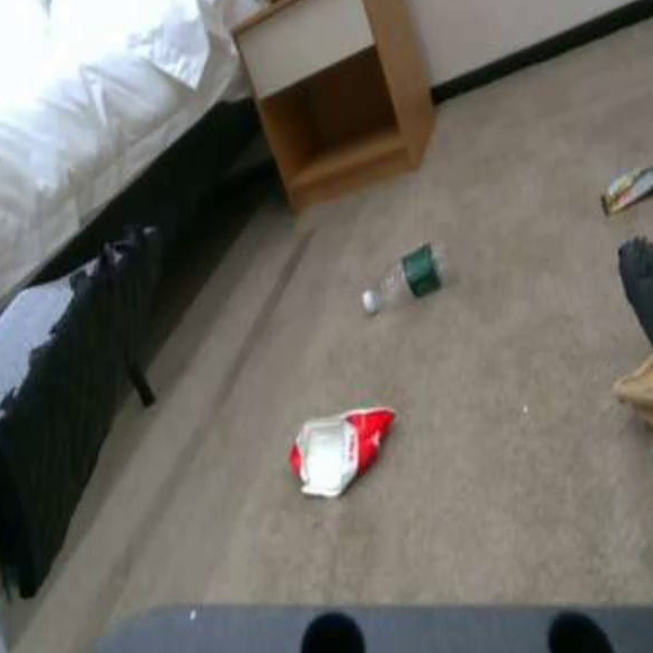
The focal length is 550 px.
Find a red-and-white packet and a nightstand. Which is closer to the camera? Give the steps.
Red-and-white packet: pixel (337, 448), depth ~ 78.8 cm
Nightstand: pixel (329, 55), depth ~ 144.9 cm
Compare the depths: 78.8 < 144.9
Answer: red-and-white packet
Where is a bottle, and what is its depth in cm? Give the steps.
Position in the image: (420, 273)
Edges: (363, 305), (445, 259)
Apparent size = sqrt((445 - 363)**2 + (305 - 259)**2) = 94 px
True size ~ 16.9 cm
Depth = focal length * true size / apparent size = 550 * 16.9 / 94 = 98.9 cm
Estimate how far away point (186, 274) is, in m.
1.72
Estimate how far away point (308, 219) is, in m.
1.61
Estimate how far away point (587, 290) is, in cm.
84.6
